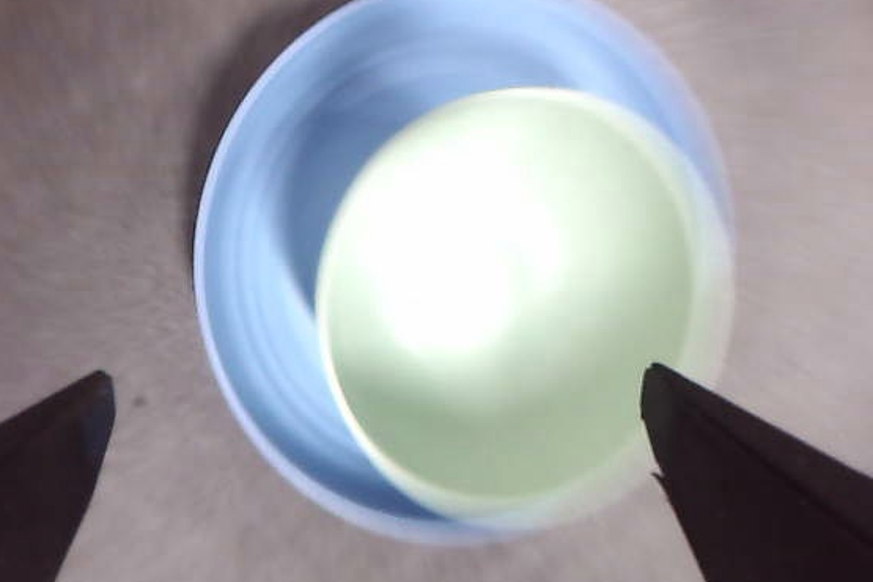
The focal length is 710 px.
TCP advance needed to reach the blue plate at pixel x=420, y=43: 17.1 centimeters.
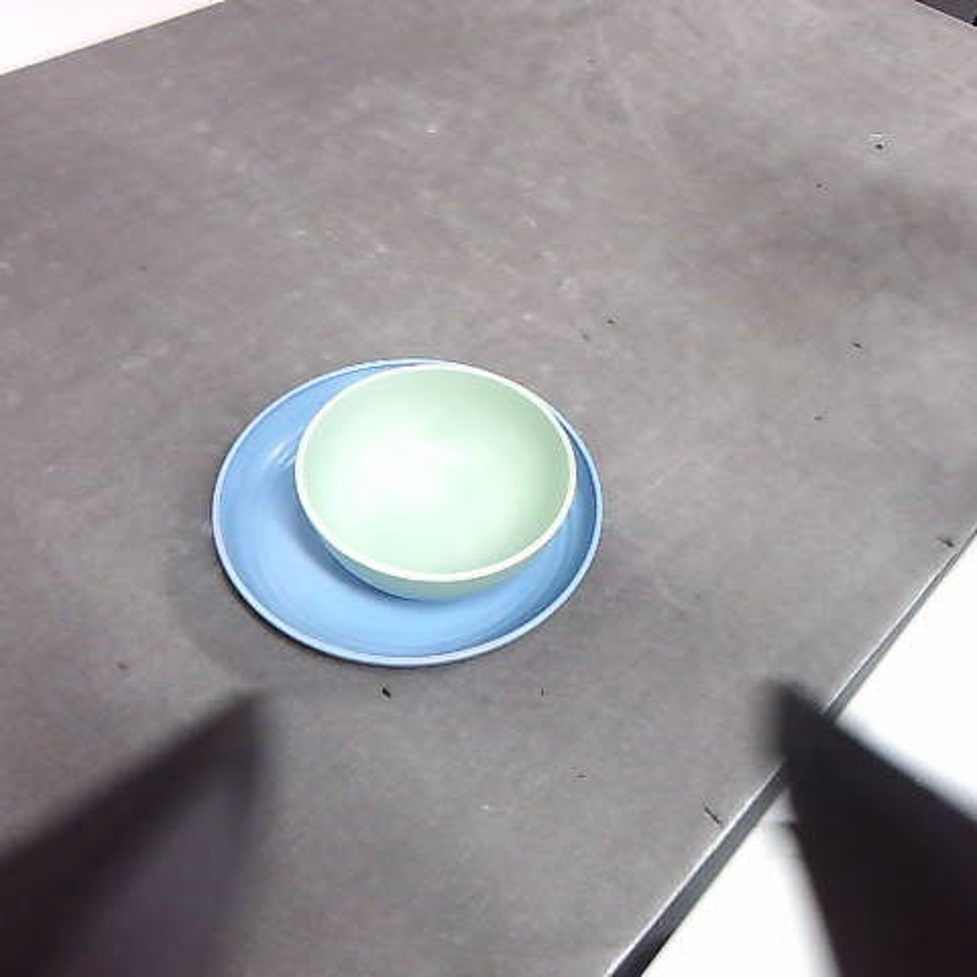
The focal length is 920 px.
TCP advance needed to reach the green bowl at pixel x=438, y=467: 38.5 centimeters.
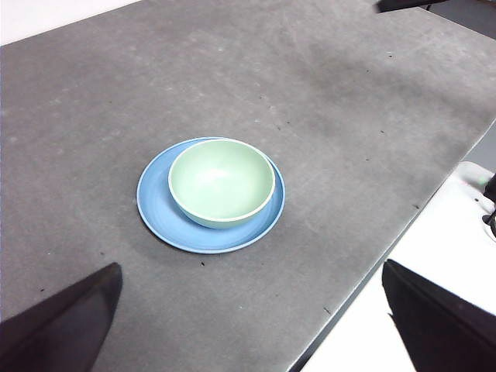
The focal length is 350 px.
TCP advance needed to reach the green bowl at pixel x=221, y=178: 38.4 centimeters.
